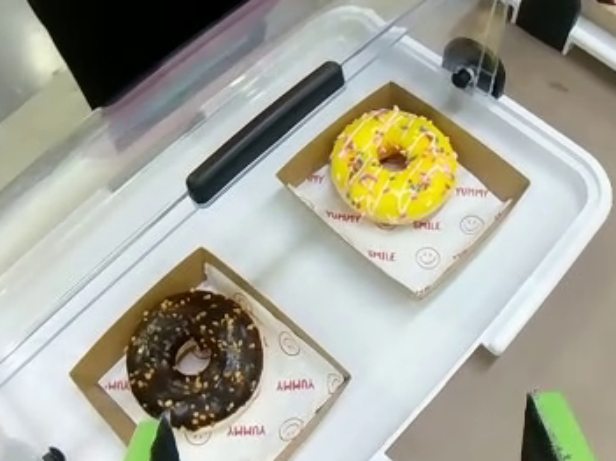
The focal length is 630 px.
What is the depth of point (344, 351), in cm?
43.0
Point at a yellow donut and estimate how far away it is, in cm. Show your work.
Position in the image: (393, 165)
Edge pixels: (351, 124), (436, 210)
Apparent span = sqrt((436 - 351)^2 + (210 - 124)^2) = 121 px
Actual span ≈ 9.1 cm
Distance from the camera = focal length * actual span / apparent span = 630 * 9.1 / 121 = 47.4 cm
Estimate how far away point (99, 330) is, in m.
0.435
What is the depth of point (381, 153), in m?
0.471
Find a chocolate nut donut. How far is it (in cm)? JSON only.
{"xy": [202, 321], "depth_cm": 40.7}
